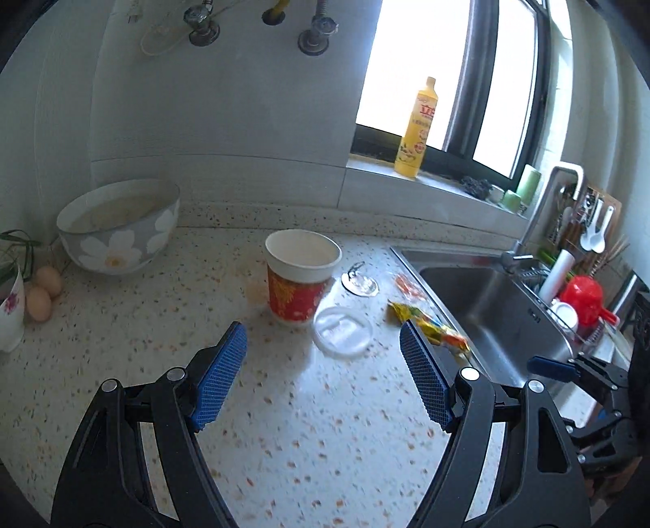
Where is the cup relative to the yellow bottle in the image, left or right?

left

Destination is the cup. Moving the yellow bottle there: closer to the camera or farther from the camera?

closer

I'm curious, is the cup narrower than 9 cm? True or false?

true

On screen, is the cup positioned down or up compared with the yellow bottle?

down

